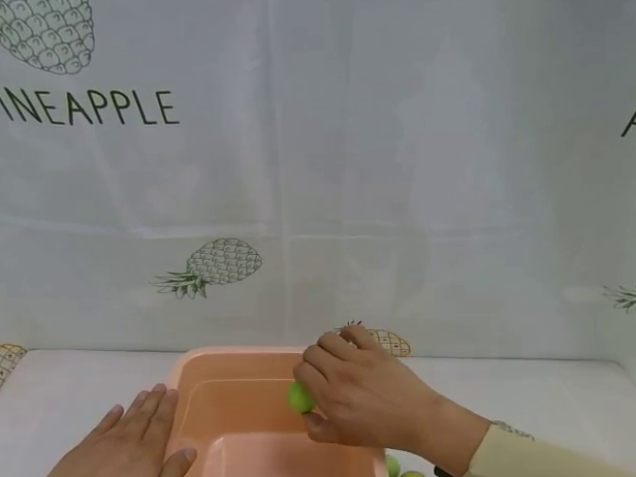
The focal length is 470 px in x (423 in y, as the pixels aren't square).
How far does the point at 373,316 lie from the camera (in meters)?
0.687

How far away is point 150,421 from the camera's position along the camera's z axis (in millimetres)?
434

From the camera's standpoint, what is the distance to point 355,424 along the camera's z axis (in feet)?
1.309

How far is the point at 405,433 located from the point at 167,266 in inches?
14.70

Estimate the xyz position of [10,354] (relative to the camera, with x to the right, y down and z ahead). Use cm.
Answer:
(-48.1, 20.0, 72.0)

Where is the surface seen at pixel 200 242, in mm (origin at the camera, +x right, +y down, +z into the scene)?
(-143, 7, 576)

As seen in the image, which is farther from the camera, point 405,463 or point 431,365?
point 431,365

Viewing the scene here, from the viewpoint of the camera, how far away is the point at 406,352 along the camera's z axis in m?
0.744

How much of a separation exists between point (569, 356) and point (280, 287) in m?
0.493

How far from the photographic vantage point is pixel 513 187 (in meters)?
0.531

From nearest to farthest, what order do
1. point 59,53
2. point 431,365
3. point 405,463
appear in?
point 59,53 → point 405,463 → point 431,365

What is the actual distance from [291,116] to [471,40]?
17.3cm

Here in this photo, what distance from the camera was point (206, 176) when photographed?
514 millimetres

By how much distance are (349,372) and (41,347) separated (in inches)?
23.02

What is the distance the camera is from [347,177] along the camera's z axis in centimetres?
52.1

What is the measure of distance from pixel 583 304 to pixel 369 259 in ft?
1.073

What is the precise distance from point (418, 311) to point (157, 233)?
0.379 metres

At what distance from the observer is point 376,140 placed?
1.624 ft

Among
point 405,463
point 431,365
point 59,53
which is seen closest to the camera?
point 59,53

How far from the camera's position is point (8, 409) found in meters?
0.655

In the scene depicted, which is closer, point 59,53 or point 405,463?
point 59,53

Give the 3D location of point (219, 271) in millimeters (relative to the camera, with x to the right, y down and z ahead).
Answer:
(-128, 48, 613)
